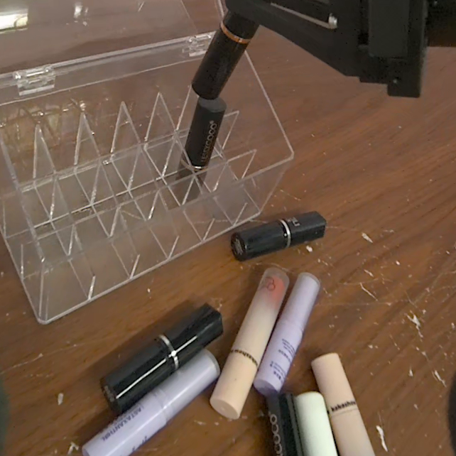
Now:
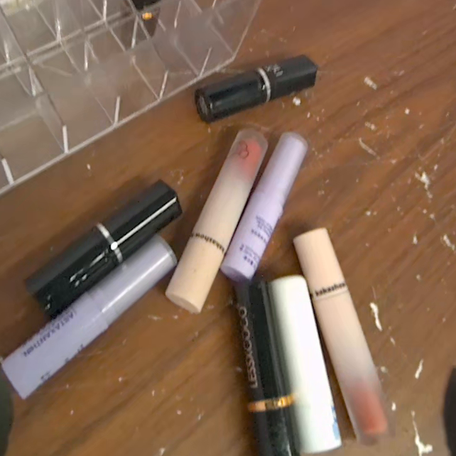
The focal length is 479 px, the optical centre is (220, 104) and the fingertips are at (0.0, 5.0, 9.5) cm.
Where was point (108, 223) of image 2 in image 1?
[167, 334]
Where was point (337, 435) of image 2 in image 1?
out of view
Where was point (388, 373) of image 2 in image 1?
out of view
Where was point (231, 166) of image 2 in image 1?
[261, 296]
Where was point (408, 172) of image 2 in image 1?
[401, 314]
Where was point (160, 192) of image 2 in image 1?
[207, 312]
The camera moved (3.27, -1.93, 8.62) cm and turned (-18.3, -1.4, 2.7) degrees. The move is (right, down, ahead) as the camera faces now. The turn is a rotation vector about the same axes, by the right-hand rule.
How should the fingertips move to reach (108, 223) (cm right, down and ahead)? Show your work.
Match in image 1: (167, 334)
Lens distortion: small
With the camera's turn undone = (167, 334) rotated by (18.3, 1.4, -2.7) degrees = (190, 167)
Parallax in x = 190 - 108 = 82 px
Pixels from centre = 190 - 220 = -30 px
Depth = (focal length · move right - pixels from centre · move ahead) / parallax = (479 · 3.27 - (-30) · 8.62) / 82 = (1566.33 - (-258.6)) / 82 = 1824.93 / 82 = 22.3 cm
Right of the camera ≈ -5.2 cm
Down from the camera ≈ 5.1 cm
Offset = (right, down, depth) - fingertips = (-5.2, 5.1, 22.3) - (0.0, 5.0, 9.5) = (-5.2, 0.1, 12.8) cm
Between the fingers? no
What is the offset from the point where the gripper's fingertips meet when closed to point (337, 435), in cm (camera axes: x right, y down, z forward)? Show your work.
Match in image 1: out of view, so can't triangulate
Depth by eye ≈ 21.5 cm
Right of the camera ≈ 5.2 cm
Down from the camera ≈ 13.8 cm
Offset = (right, down, depth) - fingertips = (5.2, 13.8, 21.5) - (0.0, 5.0, 9.5) = (5.2, 8.8, 12.0) cm
Between the fingers? no
